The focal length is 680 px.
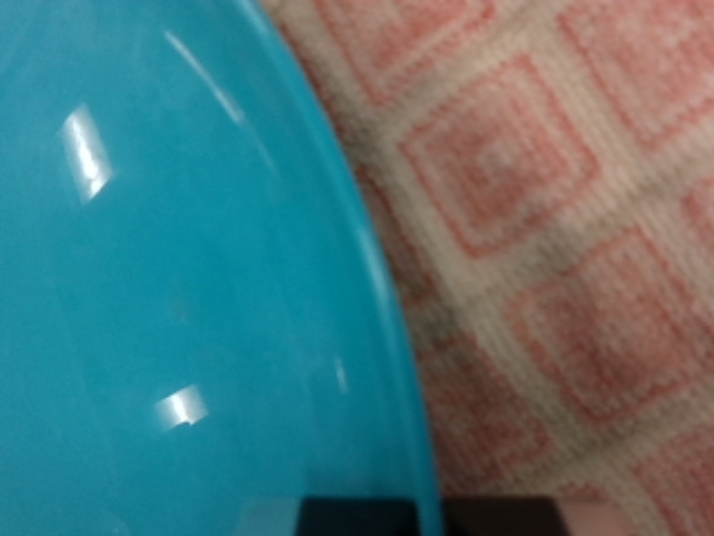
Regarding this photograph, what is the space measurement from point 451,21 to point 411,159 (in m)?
0.017

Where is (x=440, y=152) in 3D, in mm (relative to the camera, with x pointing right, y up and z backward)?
(9, 14, -83)

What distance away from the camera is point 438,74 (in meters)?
0.082

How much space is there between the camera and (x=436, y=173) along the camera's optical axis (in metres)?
0.083

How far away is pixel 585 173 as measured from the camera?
0.248 ft

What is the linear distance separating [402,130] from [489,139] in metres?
0.011

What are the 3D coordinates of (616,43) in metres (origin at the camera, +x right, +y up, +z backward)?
(0.027, 0.024, -0.074)

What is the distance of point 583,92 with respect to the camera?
75 millimetres

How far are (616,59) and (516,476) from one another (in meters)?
0.048

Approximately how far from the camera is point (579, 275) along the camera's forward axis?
3.02 inches

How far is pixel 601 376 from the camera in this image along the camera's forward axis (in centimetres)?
7.6

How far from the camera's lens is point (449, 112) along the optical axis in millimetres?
82

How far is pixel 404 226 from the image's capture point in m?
0.085

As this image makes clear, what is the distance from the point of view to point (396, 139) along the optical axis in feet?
0.280

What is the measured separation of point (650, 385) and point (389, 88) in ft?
0.151

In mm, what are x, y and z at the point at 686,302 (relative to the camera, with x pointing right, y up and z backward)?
(33, -4, -72)

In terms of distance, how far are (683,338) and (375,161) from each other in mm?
41
